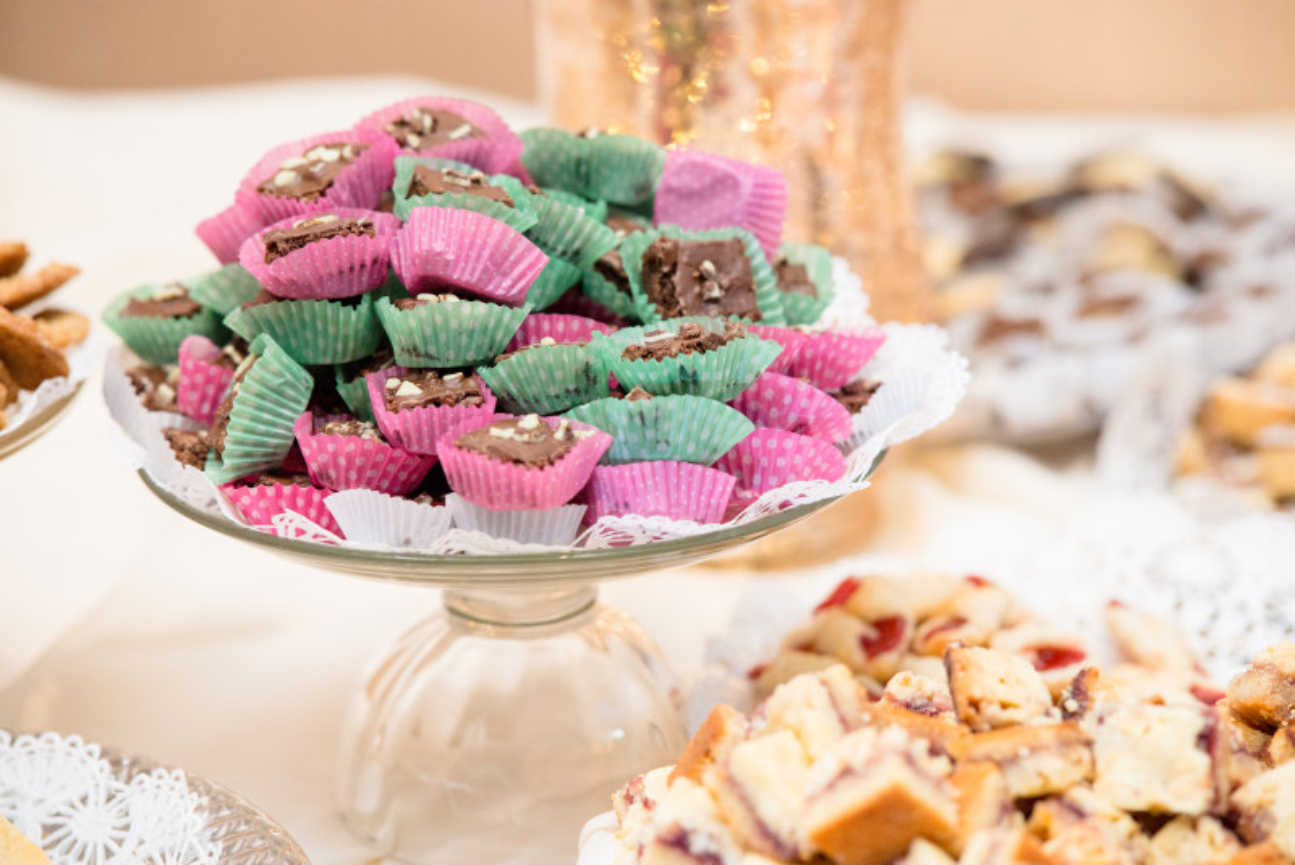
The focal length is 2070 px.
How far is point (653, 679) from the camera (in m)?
0.715
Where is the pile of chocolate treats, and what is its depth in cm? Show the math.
Pixel: (499, 324)
Edge pixels: (104, 318), (881, 337)
Size in the image = √((881 - 104)² + (337 - 318)²) = 777 px
Real size ≈ 23.0 cm
Depth = focal length · real size / size in the image = 2070 · 23.0 / 777 = 61.3 cm
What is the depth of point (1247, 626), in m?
0.737
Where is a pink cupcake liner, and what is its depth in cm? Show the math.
Pixel: (517, 477)
Edge pixels: (445, 475), (593, 468)
Size in the image = √((593 - 445)² + (475 - 468)²) = 148 px
Real size ≈ 4.0 cm
Depth = focal length · real size / size in the image = 2070 · 4.0 / 148 = 55.9 cm
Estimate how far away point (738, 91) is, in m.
0.865
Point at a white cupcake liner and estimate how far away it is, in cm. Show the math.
Pixel: (518, 522)
Edge pixels: (450, 514), (578, 528)
Size in the image = √((578 - 450)² + (528 - 514)²) = 129 px
Real size ≈ 3.6 cm
Depth = focal length · real size / size in the image = 2070 · 3.6 / 129 = 57.8 cm
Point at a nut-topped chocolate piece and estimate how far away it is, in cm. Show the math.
Pixel: (523, 441)
Edge pixels: (455, 443), (591, 433)
Size in the image = √((591 - 455)² + (443 - 433)²) = 136 px
Real size ≈ 3.7 cm
Depth = focal length · real size / size in the image = 2070 · 3.7 / 136 = 56.3 cm
